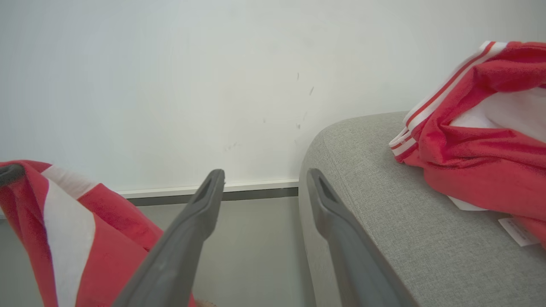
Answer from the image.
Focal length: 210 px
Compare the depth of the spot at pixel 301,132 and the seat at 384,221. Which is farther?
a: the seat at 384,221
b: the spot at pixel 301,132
b

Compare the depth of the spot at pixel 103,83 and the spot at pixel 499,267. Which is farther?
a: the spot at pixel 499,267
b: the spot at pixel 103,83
b

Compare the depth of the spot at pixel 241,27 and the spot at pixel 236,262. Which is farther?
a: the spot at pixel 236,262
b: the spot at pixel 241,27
a

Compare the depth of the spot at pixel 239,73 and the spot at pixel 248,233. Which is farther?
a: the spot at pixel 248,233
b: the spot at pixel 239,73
a

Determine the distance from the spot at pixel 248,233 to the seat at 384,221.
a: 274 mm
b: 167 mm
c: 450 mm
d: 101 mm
c

